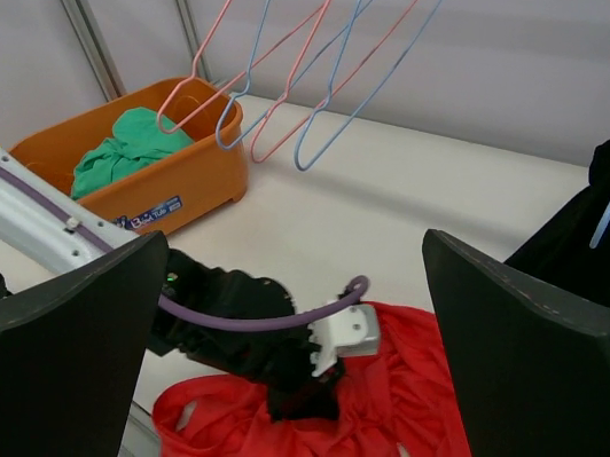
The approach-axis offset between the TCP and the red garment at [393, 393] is 54 millimeters.
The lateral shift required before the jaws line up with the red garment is 107 millimeters right.
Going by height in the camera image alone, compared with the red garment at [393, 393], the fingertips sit higher.
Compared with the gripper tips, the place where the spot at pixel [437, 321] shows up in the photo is lower.
